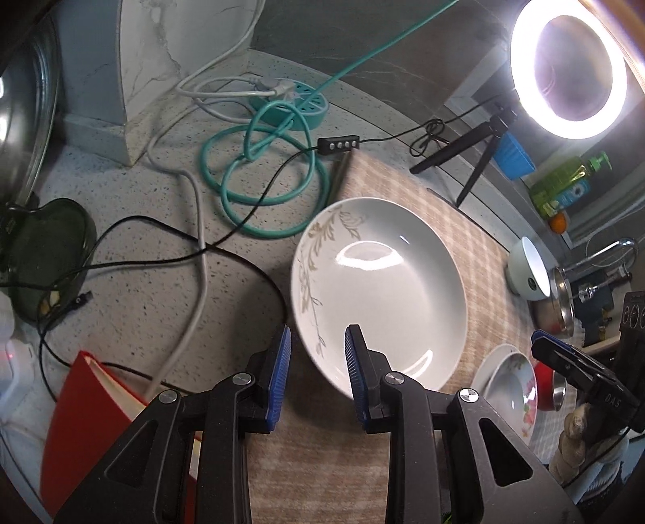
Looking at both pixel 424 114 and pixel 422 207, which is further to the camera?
pixel 424 114

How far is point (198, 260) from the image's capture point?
19.8 centimetres

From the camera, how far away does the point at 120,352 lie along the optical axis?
14.4cm

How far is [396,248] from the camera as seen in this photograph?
0.785 feet

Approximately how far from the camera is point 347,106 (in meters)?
0.38

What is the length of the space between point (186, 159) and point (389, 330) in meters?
0.28

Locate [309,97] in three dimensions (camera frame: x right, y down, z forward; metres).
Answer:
(-0.012, -0.227, 0.275)

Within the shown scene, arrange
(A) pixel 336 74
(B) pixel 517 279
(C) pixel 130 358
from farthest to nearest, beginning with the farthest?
(B) pixel 517 279 → (A) pixel 336 74 → (C) pixel 130 358

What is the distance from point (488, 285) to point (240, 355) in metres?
0.33

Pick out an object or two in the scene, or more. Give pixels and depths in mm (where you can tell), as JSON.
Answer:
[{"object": "teal power strip", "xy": [290, 105], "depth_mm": 224}, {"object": "red book", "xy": [93, 415]}]

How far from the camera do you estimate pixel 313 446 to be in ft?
0.49

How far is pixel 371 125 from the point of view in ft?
1.29

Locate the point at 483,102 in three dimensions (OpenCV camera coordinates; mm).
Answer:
(372, -373, 370)

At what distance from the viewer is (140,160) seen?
20.8cm

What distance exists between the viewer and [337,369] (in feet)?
0.55

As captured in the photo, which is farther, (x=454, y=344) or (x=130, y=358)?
(x=454, y=344)

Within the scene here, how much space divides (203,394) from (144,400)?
0.397 ft

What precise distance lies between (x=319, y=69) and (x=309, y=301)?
401 millimetres
